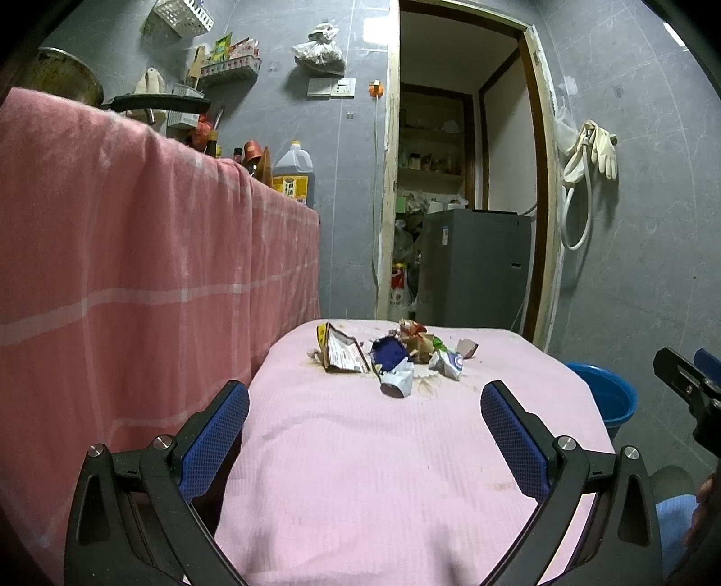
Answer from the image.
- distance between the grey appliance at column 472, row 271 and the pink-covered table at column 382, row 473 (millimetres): 1282
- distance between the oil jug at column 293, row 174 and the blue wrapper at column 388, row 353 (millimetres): 684
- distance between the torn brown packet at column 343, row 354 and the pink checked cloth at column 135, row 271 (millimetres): 253
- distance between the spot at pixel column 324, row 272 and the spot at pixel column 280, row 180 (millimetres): 344
